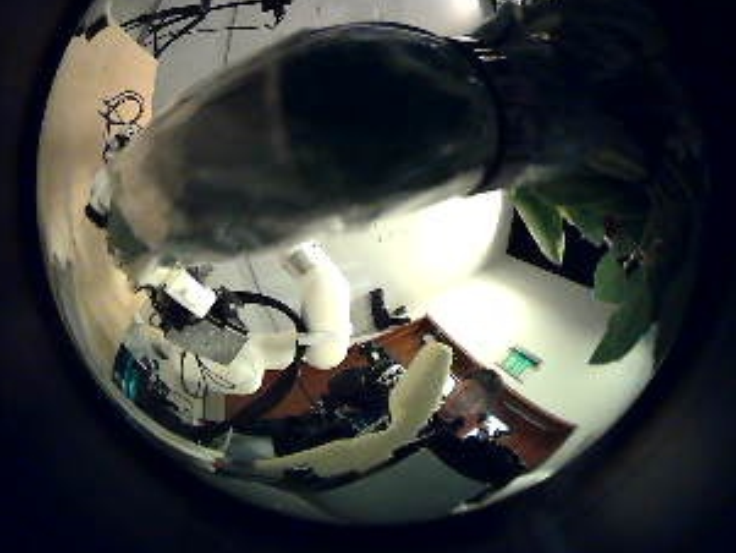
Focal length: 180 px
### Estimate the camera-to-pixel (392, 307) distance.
5.2 ft

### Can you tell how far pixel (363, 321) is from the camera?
5.1 ft

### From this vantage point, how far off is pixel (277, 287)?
4.2 ft

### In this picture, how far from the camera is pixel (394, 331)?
5.1 ft

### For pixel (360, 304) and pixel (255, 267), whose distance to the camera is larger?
Pixel (360, 304)

